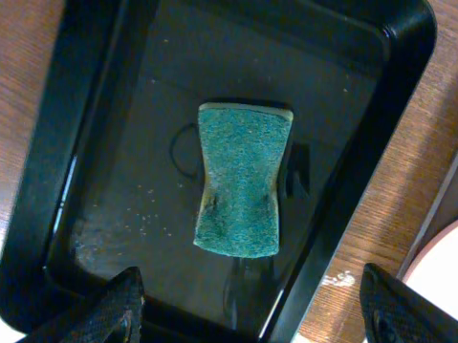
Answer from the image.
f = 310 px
In this picture, the narrow black tray at column 324, row 56 is left of the gripper or right? Answer in a sentence.
Answer:
I'd say right.
Give the along-axis distance from the fingertip plane to the narrow black tray at column 324, row 56. Roughly is fine. Tell me briefly.
Answer:
About 14 cm, forward only.
Ignoring left-right and up-down, how far ahead of the fingers along the gripper's axis is the green sponge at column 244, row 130? Roughly is fine. Answer in a sentence.
Answer:
The green sponge is 10 cm ahead.
To line the tool tip up with the narrow black tray at column 324, row 56, do you move up or down in the image? Answer in a sentence.
Answer:
It has to go up to point at the narrow black tray at column 324, row 56.
